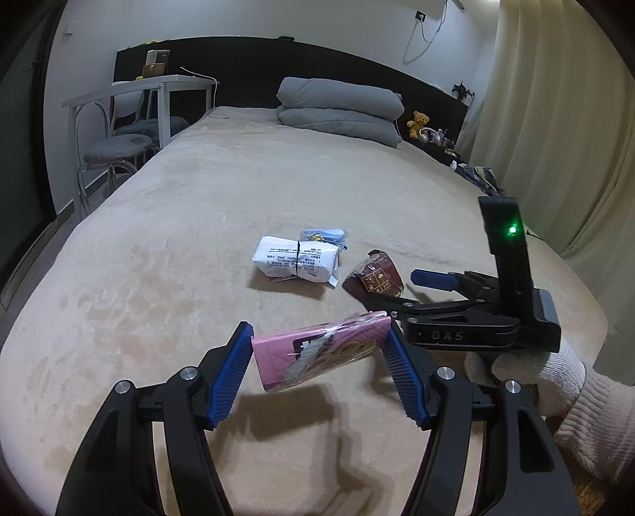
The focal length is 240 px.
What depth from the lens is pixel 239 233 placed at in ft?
0.918

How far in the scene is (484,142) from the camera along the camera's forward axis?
4.836 ft

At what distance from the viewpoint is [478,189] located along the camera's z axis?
1087 millimetres

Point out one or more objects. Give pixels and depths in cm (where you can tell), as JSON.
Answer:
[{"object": "white desk", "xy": [139, 87]}, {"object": "beige bed", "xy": [158, 278], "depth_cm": 20.6}, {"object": "box", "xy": [373, 275], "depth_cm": 24.8}, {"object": "pink packet", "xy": [321, 355], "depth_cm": 9.8}, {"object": "crumpled blue wrapper", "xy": [324, 235], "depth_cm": 25.4}, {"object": "white bundled packet", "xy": [298, 263], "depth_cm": 22.0}]

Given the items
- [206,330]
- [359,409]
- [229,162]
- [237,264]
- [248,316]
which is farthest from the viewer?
[229,162]

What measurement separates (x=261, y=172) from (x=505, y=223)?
0.439 meters

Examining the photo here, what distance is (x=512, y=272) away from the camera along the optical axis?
123 mm

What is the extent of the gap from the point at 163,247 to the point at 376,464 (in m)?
0.287

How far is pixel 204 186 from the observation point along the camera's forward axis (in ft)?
1.185

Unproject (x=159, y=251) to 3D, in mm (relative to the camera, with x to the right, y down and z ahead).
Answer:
(-174, -15, 227)

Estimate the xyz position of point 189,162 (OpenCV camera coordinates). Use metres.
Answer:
(-0.285, -0.227, 0.453)

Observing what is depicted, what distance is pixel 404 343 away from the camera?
0.314 feet

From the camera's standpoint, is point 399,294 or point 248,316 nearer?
point 248,316

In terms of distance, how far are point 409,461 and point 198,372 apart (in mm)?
167

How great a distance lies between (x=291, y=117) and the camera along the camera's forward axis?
1.060 meters

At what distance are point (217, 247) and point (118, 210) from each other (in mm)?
196

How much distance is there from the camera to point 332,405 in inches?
6.29

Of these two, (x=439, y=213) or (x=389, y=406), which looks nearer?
(x=389, y=406)
